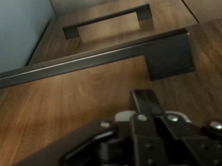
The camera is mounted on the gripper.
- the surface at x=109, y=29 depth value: 65.5 centimeters.
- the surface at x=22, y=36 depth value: 64.2 centimeters.
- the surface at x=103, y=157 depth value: 12.2 centimeters.
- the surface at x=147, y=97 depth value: 15.5 centimeters.
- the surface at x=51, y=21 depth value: 85.0 centimeters.
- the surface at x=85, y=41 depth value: 64.7 centimeters.
